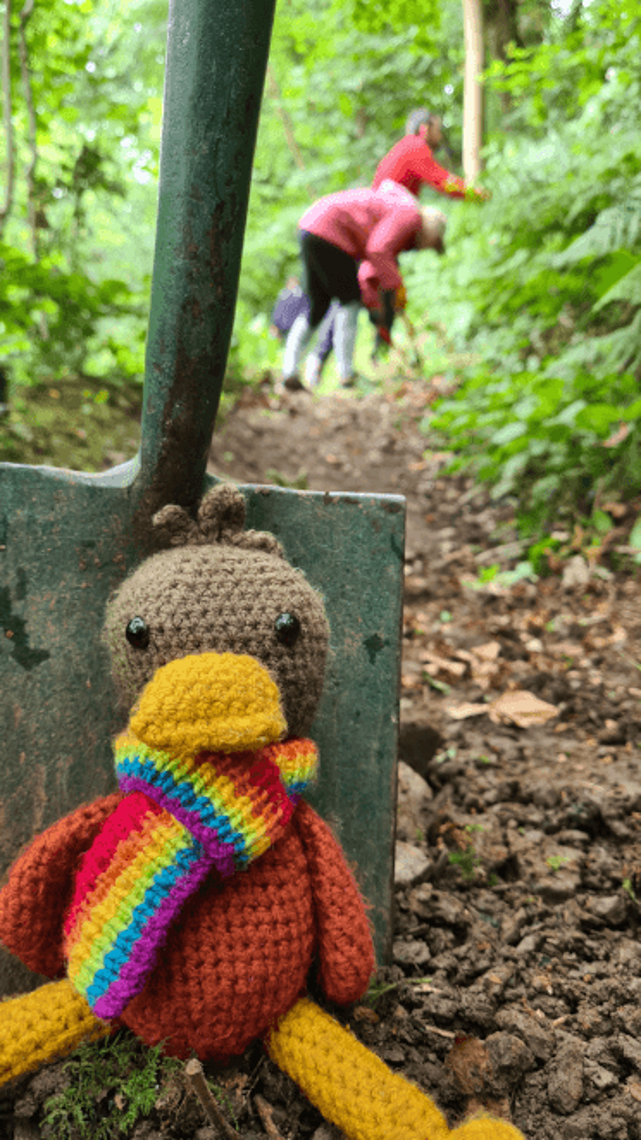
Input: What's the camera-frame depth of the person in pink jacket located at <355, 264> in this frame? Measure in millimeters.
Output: 4545 millimeters
